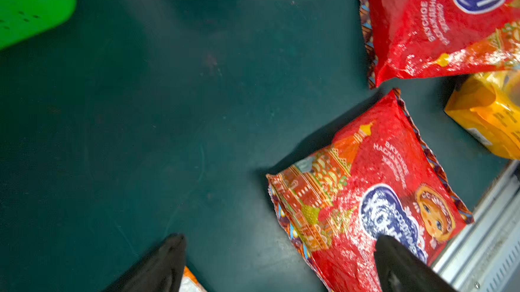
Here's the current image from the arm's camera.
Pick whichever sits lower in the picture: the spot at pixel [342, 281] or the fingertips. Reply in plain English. In the picture, the spot at pixel [342, 281] appears lower than the fingertips.
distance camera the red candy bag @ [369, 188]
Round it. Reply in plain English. The depth at the red candy bag @ [369, 188] is 9 inches.
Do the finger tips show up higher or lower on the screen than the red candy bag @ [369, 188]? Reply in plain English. The finger tips are lower in the shot.
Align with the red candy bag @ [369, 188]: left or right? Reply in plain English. The side of the gripper that the red candy bag @ [369, 188] is on is the right.
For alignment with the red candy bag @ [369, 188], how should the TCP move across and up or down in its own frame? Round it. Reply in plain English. To center the red candy bag @ [369, 188] on the tool axis, the gripper moves 4 inches to the right and 3 inches down.
